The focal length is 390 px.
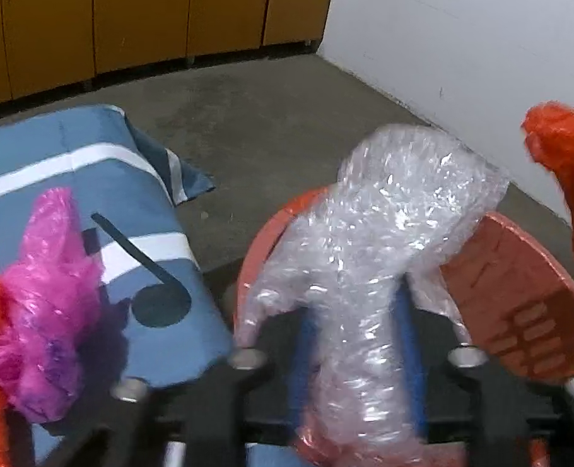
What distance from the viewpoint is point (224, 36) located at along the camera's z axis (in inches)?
60.17

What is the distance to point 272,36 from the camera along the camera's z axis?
5.428 ft

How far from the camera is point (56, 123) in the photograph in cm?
34.2

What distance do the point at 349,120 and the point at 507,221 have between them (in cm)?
117.9

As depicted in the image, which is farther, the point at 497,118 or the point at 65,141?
the point at 497,118

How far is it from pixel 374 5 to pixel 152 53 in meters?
0.978

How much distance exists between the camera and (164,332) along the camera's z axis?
0.207 meters

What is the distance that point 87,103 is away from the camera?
4.274ft

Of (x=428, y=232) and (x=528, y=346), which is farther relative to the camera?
(x=528, y=346)

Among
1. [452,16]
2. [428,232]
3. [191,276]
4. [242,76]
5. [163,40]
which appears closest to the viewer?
[428,232]

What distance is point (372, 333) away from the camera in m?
0.110

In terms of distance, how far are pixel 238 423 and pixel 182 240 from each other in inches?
8.35

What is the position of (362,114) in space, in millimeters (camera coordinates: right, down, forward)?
(291, -468, 1457)

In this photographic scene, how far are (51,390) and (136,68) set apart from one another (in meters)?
1.670

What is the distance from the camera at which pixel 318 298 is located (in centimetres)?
11.9

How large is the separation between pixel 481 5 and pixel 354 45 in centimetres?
69.6

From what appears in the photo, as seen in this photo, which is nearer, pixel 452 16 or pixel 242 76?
pixel 452 16

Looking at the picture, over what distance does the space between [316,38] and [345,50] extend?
19.7 centimetres

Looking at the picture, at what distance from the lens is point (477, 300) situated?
13.81 inches

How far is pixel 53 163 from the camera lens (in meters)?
0.297

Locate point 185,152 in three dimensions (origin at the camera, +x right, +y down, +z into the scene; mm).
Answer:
(-318, -241, 1153)

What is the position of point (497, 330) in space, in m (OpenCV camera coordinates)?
(0.201, 0.101, 0.332)

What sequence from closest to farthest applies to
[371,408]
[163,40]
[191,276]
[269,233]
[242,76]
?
[371,408]
[191,276]
[269,233]
[163,40]
[242,76]
